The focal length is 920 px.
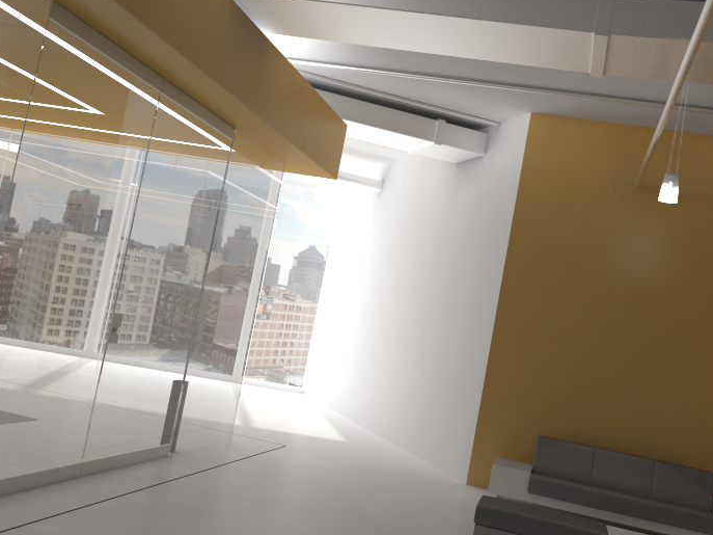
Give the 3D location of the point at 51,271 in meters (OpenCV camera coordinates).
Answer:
(-2.14, 0.03, 6.43)

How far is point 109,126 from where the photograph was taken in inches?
269

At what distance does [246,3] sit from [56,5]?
6.73 ft

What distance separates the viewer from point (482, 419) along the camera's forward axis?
35.8 ft

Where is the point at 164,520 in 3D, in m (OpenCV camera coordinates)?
(-1.35, 1.77, 6.50)

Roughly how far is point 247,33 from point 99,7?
209 cm

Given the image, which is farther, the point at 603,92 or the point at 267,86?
the point at 603,92

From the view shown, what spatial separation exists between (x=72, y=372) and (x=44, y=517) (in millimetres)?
1287

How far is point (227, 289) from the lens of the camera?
9754 mm

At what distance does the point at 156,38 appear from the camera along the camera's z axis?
635 cm

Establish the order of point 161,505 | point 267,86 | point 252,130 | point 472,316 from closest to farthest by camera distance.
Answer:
point 161,505, point 267,86, point 252,130, point 472,316

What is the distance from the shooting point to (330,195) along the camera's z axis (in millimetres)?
18779

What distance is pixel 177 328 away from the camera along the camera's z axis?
8710mm

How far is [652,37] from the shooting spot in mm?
6623

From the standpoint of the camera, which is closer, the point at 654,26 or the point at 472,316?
the point at 654,26

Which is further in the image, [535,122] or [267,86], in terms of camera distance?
[535,122]

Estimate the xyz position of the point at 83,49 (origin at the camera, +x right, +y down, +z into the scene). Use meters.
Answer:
(-1.90, -1.52, 6.32)

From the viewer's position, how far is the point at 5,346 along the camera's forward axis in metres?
6.07

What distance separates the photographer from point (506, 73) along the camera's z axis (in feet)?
32.0

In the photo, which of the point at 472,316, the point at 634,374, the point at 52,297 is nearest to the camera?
the point at 52,297

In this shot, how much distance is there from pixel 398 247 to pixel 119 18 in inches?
363

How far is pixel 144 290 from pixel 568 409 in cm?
531

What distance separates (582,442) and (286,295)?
8933 millimetres
